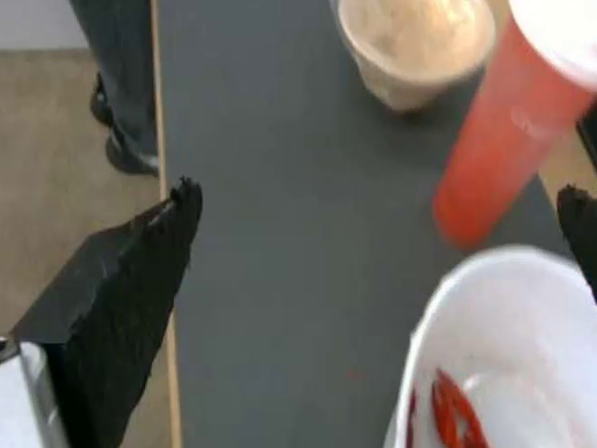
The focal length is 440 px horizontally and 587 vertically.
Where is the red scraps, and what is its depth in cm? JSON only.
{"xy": [465, 438], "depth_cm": 31.4}
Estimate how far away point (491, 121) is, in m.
0.338
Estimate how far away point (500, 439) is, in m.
0.341
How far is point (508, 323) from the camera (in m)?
0.336
